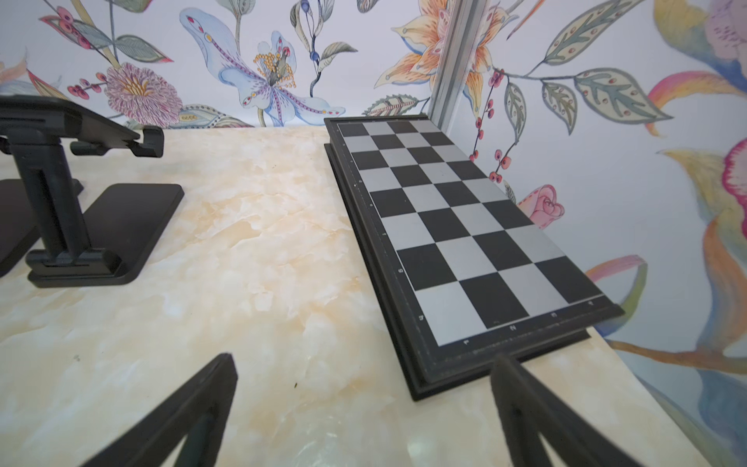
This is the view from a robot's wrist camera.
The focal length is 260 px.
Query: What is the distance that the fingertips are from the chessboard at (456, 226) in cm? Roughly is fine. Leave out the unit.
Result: 17
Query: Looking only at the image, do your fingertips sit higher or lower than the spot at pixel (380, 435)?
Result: higher
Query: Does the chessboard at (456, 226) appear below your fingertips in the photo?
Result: no
